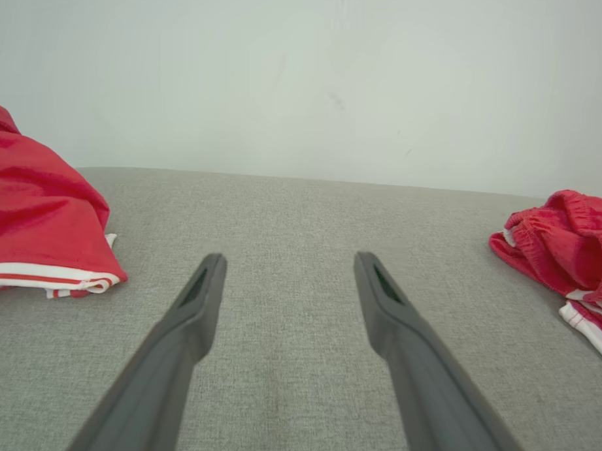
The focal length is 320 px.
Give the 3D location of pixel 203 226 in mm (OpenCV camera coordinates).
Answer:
(-95, 1, 306)

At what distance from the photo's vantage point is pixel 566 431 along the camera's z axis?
7.53 inches

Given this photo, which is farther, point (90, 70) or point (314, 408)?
point (90, 70)

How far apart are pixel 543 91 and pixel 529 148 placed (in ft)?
0.374

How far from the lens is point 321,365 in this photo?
8.04 inches

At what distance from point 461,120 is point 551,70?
0.579 ft

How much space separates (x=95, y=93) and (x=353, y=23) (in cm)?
44.1

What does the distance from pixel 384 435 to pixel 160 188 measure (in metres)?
0.324

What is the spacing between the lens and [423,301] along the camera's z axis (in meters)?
0.255

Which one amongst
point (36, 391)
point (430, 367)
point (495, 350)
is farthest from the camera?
point (495, 350)

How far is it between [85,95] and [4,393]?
50.9 centimetres

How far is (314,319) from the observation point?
23.0cm

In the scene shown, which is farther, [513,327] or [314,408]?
[513,327]

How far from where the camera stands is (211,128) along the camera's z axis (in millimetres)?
563

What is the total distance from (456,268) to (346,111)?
378 millimetres

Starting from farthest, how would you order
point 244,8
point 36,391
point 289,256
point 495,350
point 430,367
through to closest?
point 244,8, point 289,256, point 495,350, point 36,391, point 430,367

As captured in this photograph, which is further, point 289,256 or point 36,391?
point 289,256

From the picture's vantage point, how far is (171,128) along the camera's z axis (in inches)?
21.84

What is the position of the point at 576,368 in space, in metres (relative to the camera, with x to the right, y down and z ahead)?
(0.188, 0.098, 0.225)

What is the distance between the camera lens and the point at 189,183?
39.1 centimetres

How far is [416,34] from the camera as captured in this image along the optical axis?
0.520 metres

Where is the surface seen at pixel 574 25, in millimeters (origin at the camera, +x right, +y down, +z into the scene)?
(471, -344, 540)

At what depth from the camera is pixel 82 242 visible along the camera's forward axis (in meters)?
0.219
